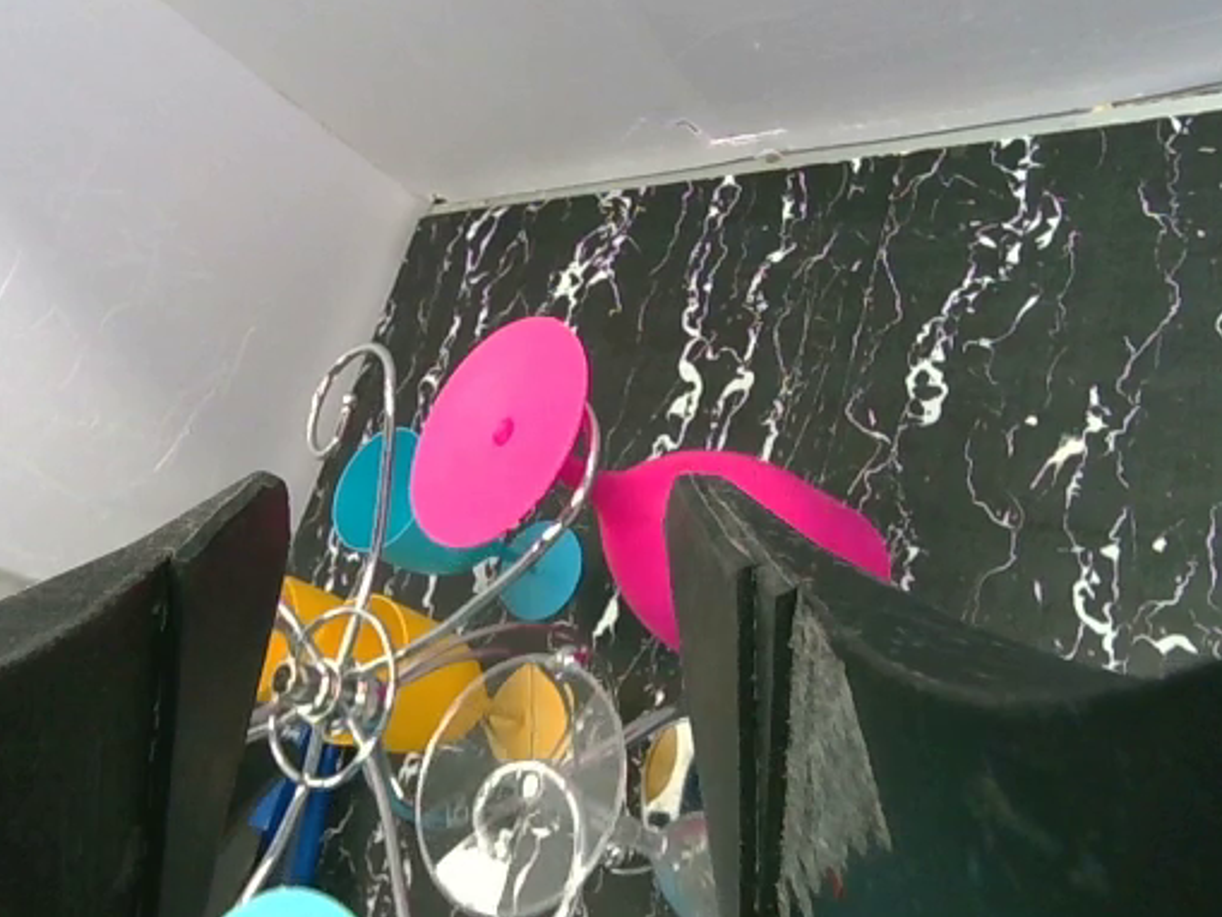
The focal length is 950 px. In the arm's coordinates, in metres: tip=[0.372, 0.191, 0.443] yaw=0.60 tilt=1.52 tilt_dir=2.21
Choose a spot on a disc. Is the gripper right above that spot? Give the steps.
Disc: at (502, 428)
Where the gripper would land: (1096, 843)
Gap right in the picture ~ -0.067 m
Gap up in the picture ~ 0.082 m
Picture right, in the arm's axes = (cos(yaw), sin(yaw)) = (cos(0.60), sin(0.60)) = (0.825, 0.565)
Picture up, in the arm's axes = (-sin(yaw), cos(yaw)) = (-0.565, 0.825)
Move = gap right * picture right + gap up * picture up = -0.067 * (0.825, 0.565) + 0.082 * (-0.565, 0.825) = (-0.102, 0.030) m
Goal = tip + move = (0.372, 0.191) + (-0.102, 0.030) = (0.270, 0.221) m
Distance to move = sqrt((-0.102)**2 + 0.030**2) = 0.106 m
Lined up (within 0.02 m)? 0.106 >= 0.02, so no
